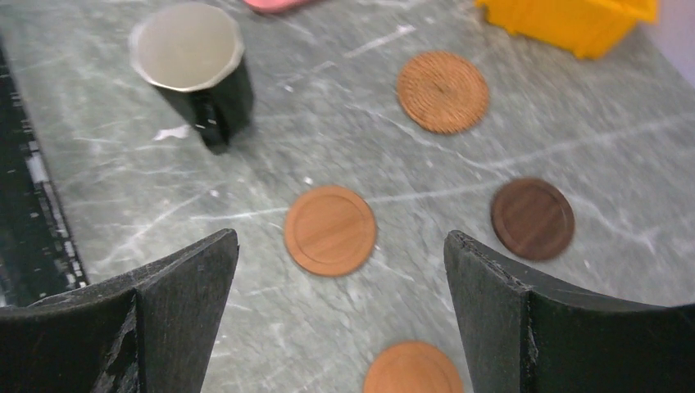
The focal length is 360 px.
[request] Which half of the picture (left or right) would you mask so that the cup disappears?
[reply] left
[request] For the slowest grab of the cup, should the gripper parked at the left or right edge of the picture be used?
[reply] right
